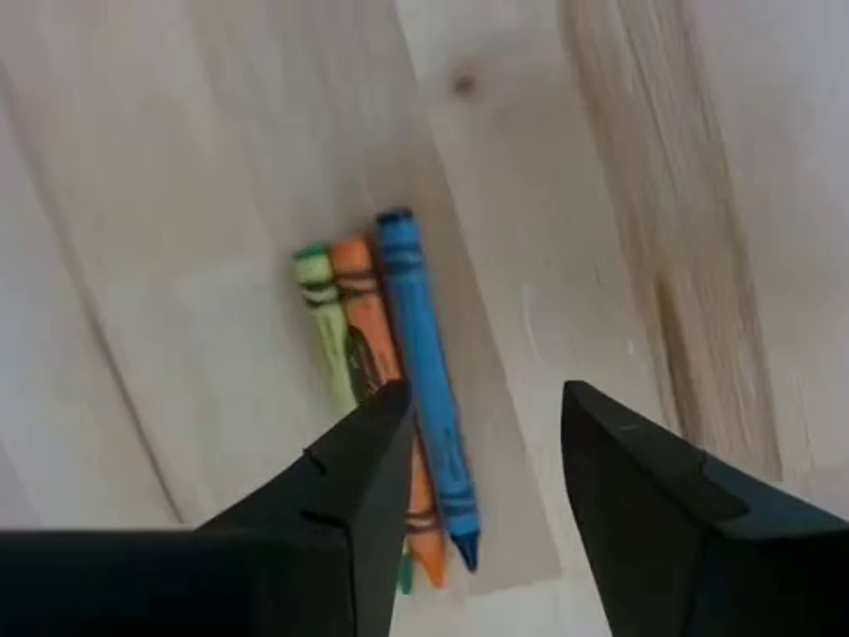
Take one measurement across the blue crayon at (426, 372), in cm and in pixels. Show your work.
True size ≈ 9.1 cm
Edge pixels: (392, 210), (469, 569)
Size in pixels = √((469 − 392)² + (569 − 210)²) = 367 px
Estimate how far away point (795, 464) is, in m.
0.136
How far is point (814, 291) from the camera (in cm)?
12.6
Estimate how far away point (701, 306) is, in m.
0.129
